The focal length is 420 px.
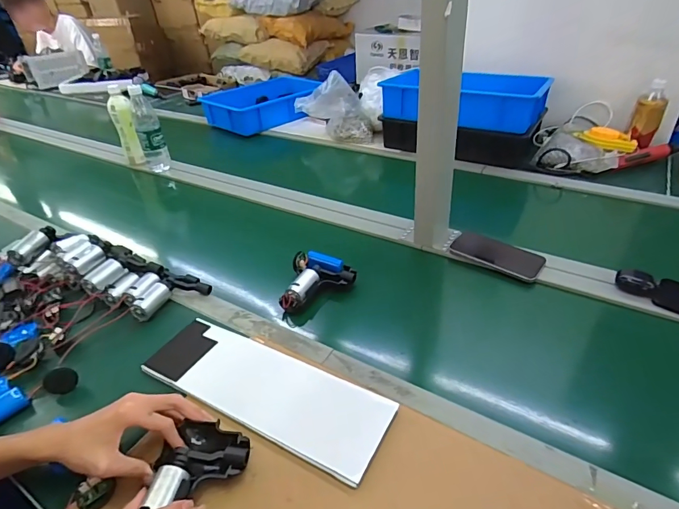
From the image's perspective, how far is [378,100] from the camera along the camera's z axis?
1.225m

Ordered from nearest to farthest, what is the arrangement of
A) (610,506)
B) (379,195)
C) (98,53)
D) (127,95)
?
(610,506) → (127,95) → (379,195) → (98,53)

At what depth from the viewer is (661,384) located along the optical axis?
106.4cm

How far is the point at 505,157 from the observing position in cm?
109.2

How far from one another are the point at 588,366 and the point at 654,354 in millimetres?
222

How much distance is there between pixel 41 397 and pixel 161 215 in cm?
82.1

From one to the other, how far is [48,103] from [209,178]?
144.9cm

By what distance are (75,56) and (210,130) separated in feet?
3.618

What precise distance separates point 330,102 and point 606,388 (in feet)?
3.879

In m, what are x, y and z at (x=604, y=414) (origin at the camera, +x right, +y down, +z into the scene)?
(0.833, 0.501, 1.294)

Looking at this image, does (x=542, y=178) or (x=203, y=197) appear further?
(x=203, y=197)

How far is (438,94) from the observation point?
0.643 metres

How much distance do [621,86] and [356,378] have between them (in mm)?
1062

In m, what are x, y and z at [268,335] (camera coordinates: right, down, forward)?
(-0.108, 0.124, 0.640)

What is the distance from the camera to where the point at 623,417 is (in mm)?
1238

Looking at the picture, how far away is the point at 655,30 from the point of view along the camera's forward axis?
98.5 cm

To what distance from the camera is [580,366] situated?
123.8 centimetres

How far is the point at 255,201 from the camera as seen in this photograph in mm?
1116

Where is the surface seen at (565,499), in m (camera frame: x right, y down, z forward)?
(0.230, 0.249, 0.421)

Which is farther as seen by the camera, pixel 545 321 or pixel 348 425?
pixel 545 321

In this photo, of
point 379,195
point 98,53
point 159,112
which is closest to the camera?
point 379,195

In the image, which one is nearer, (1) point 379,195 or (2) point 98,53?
(1) point 379,195

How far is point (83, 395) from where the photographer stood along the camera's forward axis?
580 millimetres
